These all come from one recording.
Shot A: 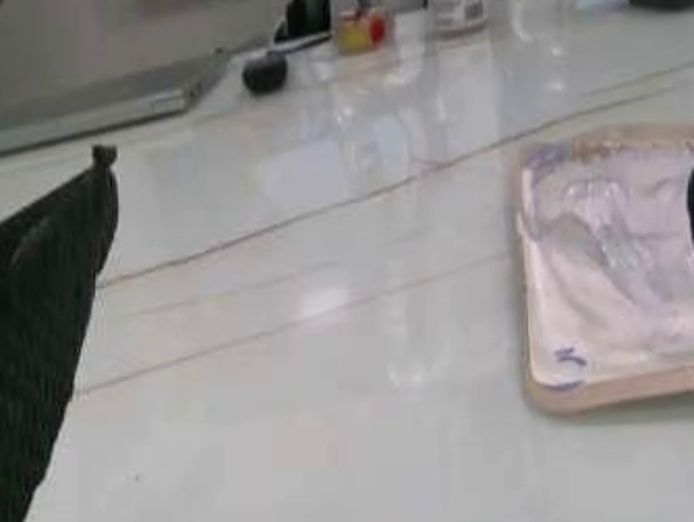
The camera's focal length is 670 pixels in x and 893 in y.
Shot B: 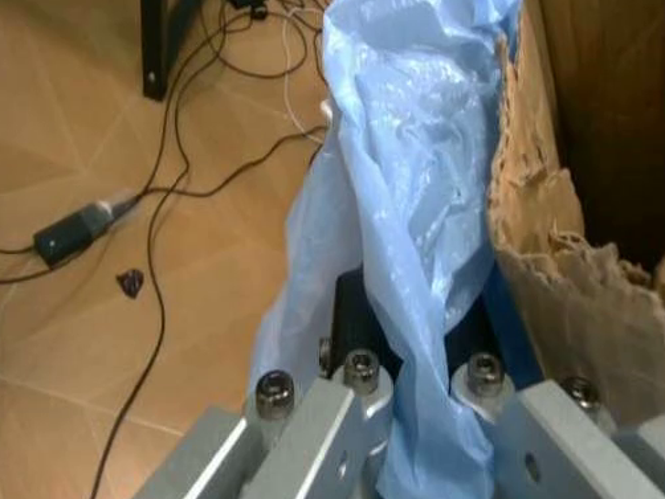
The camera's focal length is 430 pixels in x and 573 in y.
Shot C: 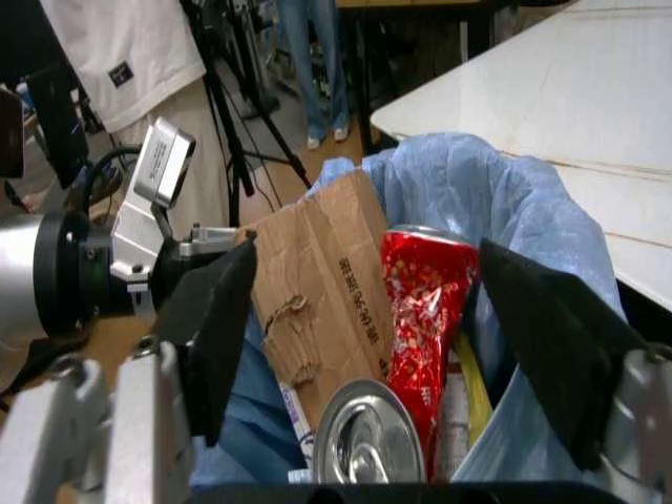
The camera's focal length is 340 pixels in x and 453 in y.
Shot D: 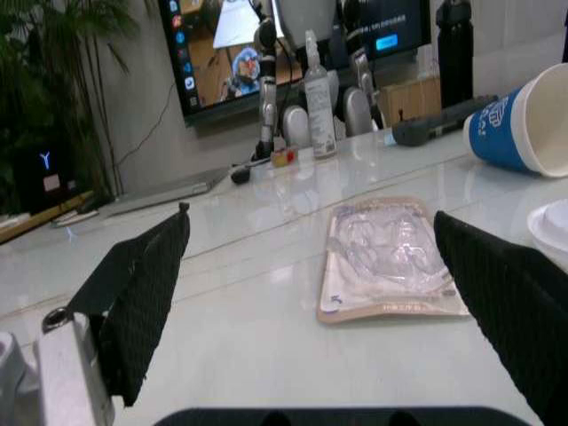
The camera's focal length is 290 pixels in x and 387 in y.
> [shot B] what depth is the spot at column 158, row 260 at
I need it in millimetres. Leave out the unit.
992
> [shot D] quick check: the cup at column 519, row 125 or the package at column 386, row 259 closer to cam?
package
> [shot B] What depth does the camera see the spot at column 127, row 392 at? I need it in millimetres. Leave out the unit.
844
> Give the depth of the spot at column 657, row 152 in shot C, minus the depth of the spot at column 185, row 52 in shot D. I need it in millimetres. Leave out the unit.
-2018
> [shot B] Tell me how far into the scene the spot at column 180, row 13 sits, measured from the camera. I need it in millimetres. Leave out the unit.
1334
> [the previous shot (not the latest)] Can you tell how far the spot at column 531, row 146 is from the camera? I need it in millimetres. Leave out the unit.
365
